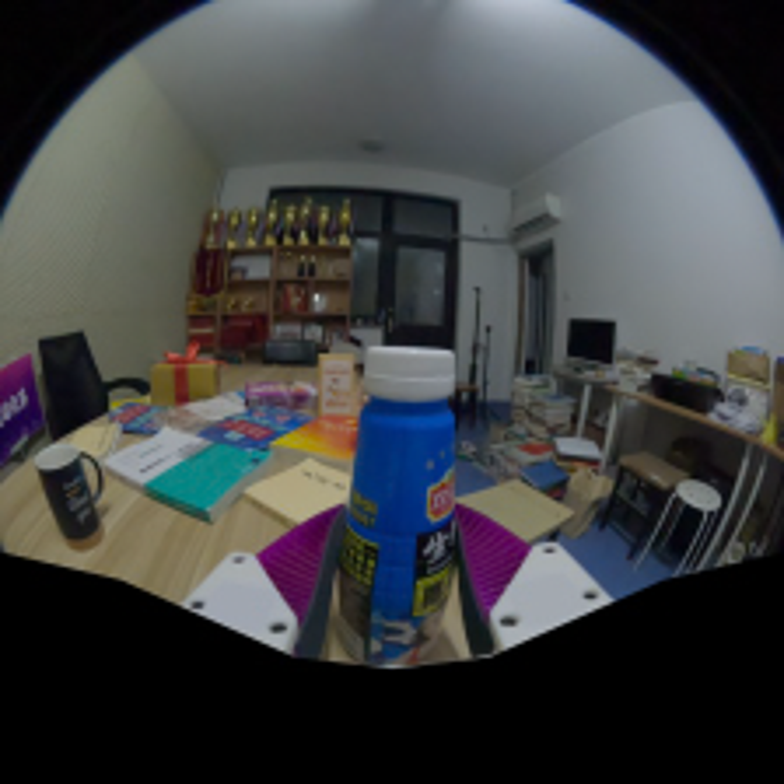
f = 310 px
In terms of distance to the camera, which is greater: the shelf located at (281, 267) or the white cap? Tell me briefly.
The shelf is further away.
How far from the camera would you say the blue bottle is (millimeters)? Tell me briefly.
About 106 mm.
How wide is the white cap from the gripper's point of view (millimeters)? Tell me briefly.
Something like 19 mm.
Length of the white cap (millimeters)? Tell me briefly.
It's about 33 mm long.
